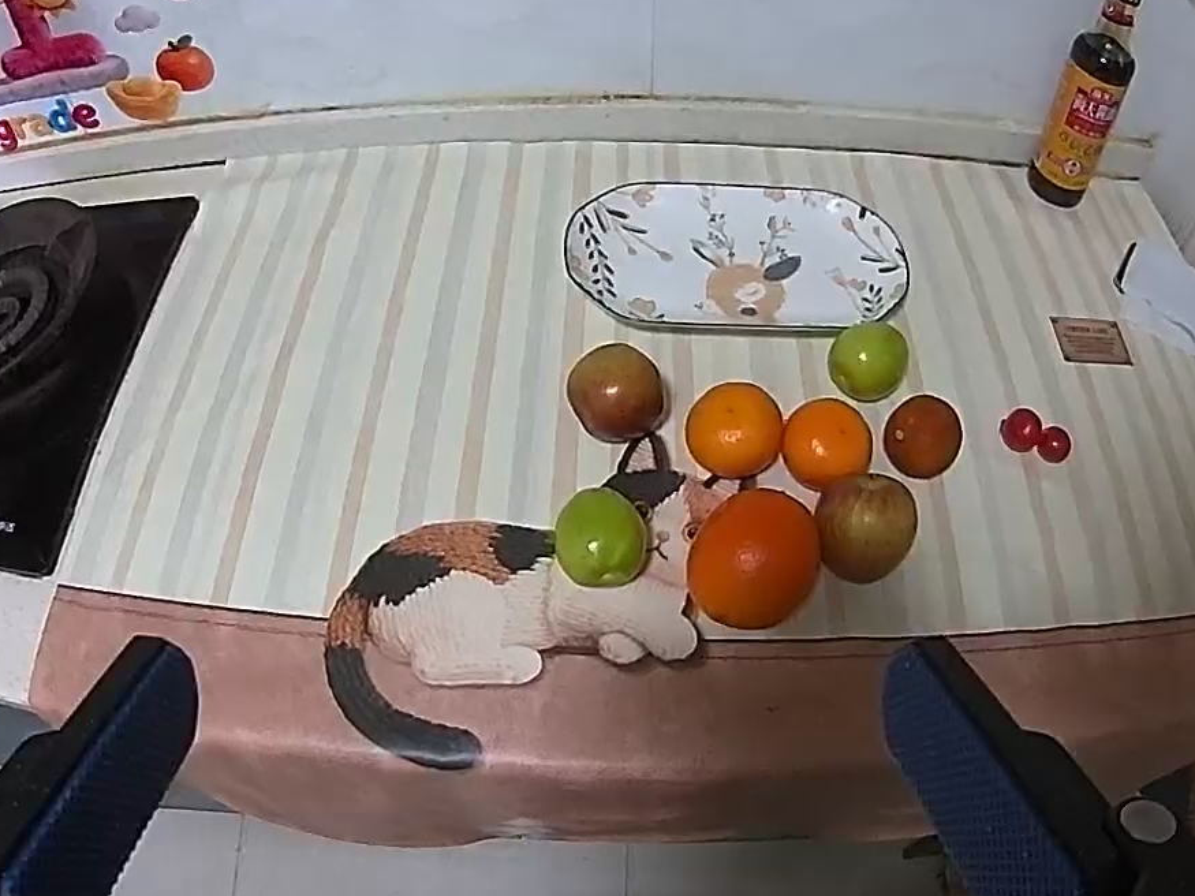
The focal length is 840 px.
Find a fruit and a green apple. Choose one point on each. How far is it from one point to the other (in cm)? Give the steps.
Fruit: at (753, 556), depth ~ 45.8 cm
Green apple: at (601, 544), depth ~ 48.8 cm
Difference across the image ~ 8.4 cm
Depth difference = 48.8 - 45.8 = 3.0 cm
Total distance = sqrt(difference across the image**2 + depth difference**2) = sqrt(8.4**2 + 3.0**2) = 8.9 cm
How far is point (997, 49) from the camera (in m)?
0.644
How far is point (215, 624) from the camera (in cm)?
51.2
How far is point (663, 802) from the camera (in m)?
0.464
